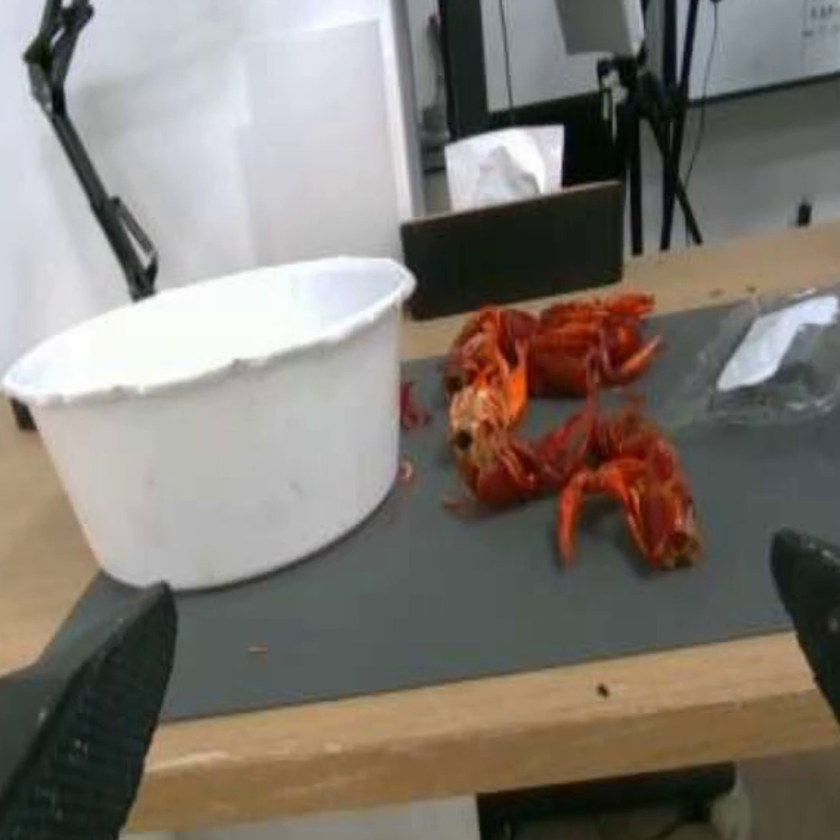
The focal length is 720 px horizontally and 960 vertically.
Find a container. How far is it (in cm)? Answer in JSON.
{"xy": [219, 414], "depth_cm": 32.7}
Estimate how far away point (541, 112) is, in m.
2.566
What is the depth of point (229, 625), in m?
0.342
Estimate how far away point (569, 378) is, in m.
0.497
